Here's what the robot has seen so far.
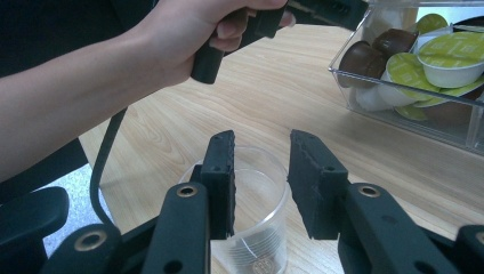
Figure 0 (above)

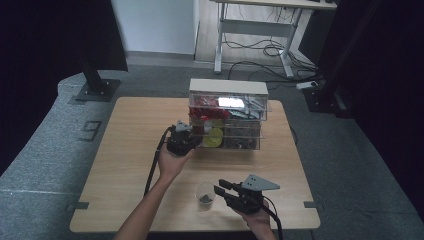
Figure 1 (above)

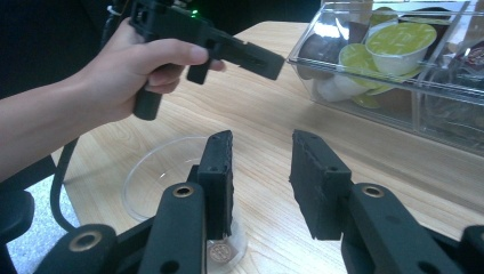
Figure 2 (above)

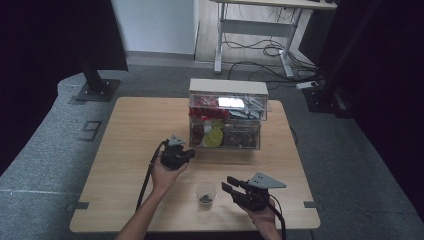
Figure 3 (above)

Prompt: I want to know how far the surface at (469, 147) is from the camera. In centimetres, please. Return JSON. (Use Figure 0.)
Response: {"answer_cm": 23.4}

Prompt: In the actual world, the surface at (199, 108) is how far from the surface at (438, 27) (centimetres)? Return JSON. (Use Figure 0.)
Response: {"answer_cm": 33.9}

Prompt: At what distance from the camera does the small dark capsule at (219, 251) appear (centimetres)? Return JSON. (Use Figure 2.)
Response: {"answer_cm": 18.0}

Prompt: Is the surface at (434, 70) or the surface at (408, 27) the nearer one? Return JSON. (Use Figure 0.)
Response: {"answer": "surface at (434, 70)"}

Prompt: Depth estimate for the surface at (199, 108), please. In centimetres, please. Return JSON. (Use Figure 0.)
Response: {"answer_cm": 43.3}

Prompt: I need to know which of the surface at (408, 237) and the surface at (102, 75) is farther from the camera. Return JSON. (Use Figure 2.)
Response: {"answer": "surface at (102, 75)"}

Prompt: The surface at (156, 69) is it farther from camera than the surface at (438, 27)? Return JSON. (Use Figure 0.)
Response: {"answer": false}

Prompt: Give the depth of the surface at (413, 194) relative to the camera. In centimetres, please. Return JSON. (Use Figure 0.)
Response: {"answer_cm": 21.7}

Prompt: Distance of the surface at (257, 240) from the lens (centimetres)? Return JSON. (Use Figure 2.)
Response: {"answer_cm": 20.5}

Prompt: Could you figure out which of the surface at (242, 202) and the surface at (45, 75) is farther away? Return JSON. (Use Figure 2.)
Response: {"answer": "surface at (45, 75)"}

